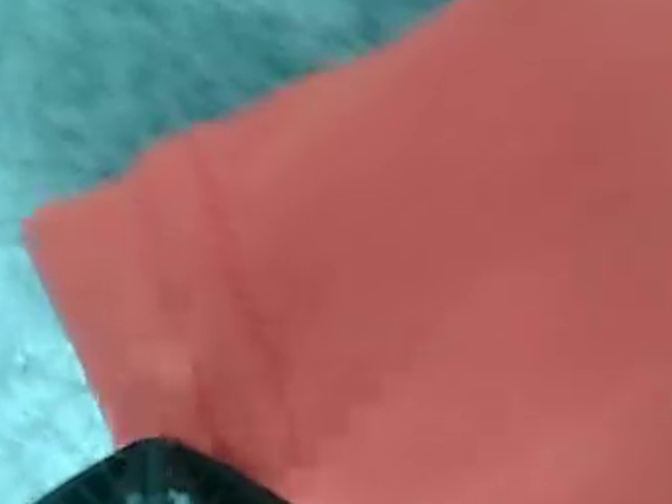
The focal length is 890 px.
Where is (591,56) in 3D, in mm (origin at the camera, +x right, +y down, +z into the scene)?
(32, -25, 121)

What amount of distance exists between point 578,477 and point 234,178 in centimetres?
7.1

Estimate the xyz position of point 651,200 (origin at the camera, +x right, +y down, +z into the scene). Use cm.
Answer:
(4.2, -0.7, 12.8)

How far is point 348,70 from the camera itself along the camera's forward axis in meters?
0.12

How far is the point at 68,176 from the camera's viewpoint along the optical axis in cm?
12.4

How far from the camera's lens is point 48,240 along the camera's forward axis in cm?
12.6

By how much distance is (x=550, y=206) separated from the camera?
127 mm

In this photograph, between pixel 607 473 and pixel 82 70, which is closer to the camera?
pixel 82 70

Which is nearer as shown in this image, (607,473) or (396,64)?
(396,64)

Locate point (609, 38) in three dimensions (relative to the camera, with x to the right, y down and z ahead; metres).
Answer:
(0.035, -0.027, 0.122)

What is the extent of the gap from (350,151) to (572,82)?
29 mm

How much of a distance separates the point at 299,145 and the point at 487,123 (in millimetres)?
24

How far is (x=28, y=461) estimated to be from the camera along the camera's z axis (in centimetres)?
13.9

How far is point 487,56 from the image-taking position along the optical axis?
0.12 m

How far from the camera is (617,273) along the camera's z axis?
0.430 feet

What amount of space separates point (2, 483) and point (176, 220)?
5.7cm

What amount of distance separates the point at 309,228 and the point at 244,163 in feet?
0.04

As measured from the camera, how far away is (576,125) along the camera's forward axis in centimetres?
12.3

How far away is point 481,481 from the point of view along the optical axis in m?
0.14

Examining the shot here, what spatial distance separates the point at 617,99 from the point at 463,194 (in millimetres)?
22
